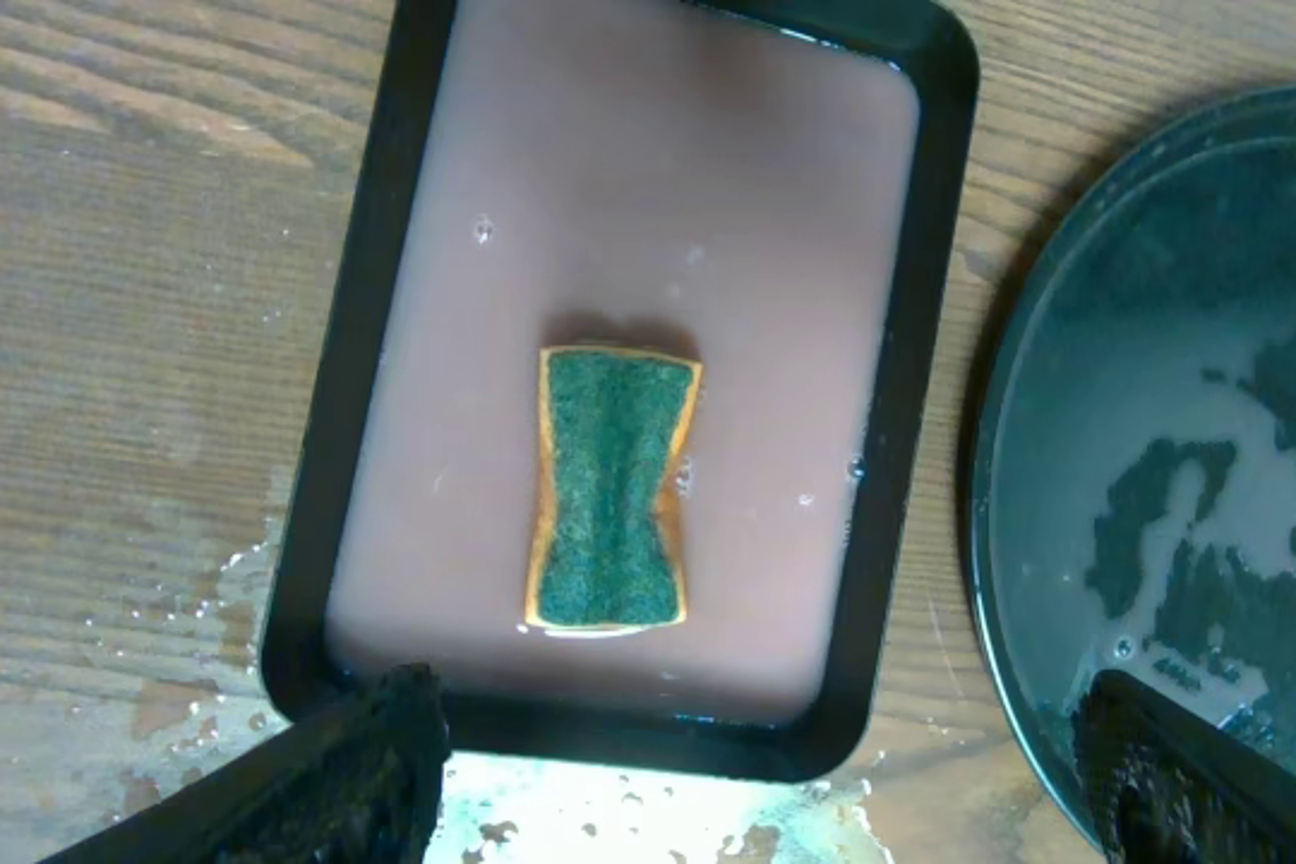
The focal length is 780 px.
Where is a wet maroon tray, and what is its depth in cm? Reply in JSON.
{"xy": [421, 337], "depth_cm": 26.1}
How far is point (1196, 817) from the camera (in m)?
0.07
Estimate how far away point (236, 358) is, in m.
0.25
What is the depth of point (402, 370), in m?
0.26
